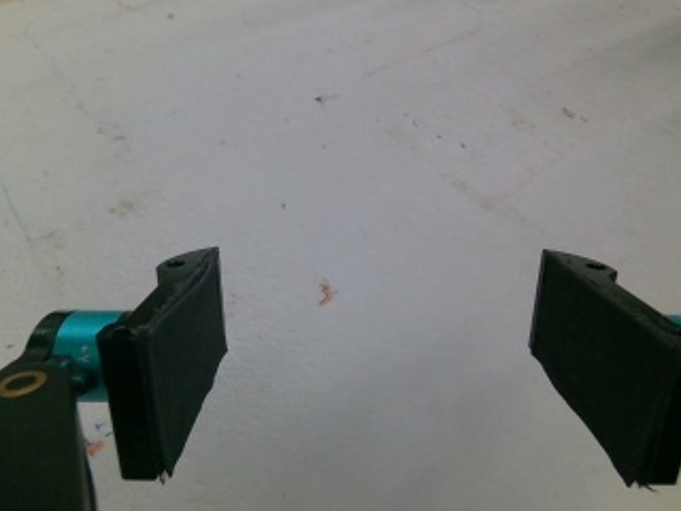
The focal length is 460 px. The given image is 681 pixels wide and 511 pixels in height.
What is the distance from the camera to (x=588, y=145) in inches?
10.47

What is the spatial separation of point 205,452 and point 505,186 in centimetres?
18.8

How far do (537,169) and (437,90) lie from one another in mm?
90

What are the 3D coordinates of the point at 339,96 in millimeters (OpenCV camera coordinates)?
(-1, -100, 293)

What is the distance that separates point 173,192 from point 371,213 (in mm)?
100

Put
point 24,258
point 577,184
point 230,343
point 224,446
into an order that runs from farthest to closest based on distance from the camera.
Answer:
point 577,184, point 24,258, point 230,343, point 224,446

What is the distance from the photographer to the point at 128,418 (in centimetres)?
7.0

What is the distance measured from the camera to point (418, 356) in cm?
17.6

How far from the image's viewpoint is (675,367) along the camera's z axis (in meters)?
0.067

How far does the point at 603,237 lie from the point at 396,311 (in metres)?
0.110

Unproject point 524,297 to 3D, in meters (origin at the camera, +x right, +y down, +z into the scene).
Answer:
(0.077, 0.017, 0.195)

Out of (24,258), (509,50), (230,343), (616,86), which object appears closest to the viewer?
(230,343)

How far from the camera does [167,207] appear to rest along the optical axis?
22.4cm

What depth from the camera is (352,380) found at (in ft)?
0.554

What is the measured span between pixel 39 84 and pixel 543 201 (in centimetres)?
31.5

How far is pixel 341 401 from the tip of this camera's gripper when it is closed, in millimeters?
67

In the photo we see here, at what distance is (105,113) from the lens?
0.901 feet

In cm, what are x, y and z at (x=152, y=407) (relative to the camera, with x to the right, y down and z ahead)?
(-2.9, 2.3, 7.0)

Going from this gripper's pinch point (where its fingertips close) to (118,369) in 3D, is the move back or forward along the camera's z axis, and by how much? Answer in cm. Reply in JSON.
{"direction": "back", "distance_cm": 4.5}

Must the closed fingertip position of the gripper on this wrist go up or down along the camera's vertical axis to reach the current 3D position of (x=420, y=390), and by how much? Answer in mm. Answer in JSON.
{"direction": "down", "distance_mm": 41}

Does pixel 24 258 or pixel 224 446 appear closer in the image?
pixel 224 446

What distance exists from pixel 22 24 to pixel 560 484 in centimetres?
44.9

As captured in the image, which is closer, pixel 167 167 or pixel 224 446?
pixel 224 446

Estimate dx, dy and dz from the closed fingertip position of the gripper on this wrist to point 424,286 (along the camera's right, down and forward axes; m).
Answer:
(0.028, 0.006, 0.084)

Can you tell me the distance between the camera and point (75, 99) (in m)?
0.284

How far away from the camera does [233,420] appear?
0.158 meters

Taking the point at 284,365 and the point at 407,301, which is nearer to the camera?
the point at 284,365
